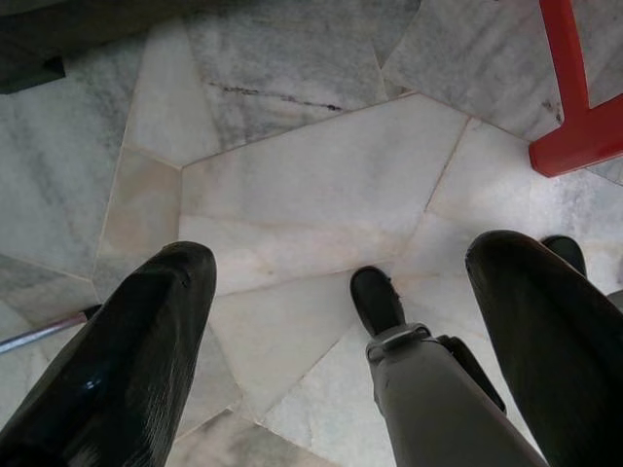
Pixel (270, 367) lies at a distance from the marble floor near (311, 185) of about 31 cm.
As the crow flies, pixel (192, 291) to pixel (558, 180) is 68 cm.
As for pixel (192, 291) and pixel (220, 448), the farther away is pixel (220, 448).
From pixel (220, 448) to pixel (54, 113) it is 65 cm.
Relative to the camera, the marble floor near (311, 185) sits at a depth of 65 cm.
